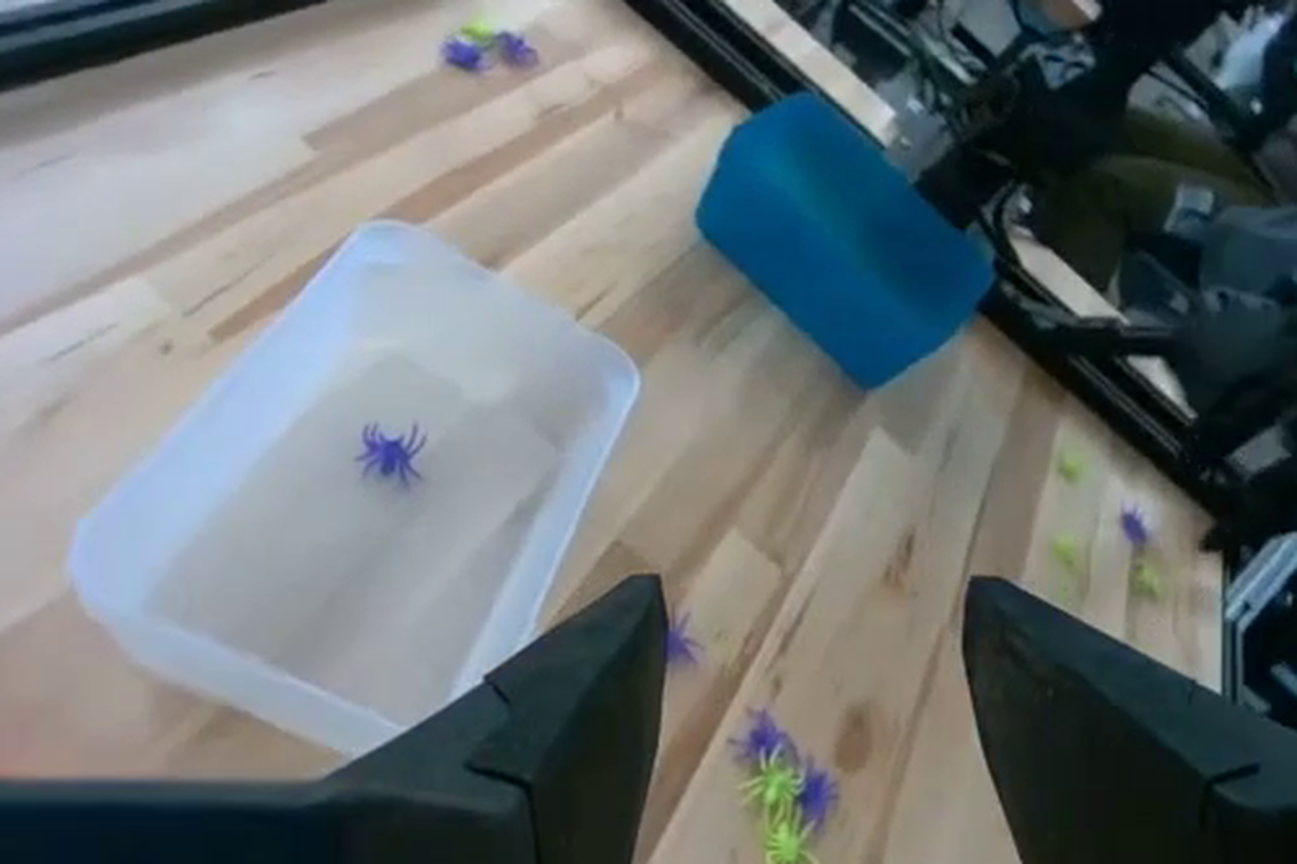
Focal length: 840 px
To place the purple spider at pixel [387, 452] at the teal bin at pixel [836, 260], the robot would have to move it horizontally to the right in the image.
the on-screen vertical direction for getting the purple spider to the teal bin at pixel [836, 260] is up
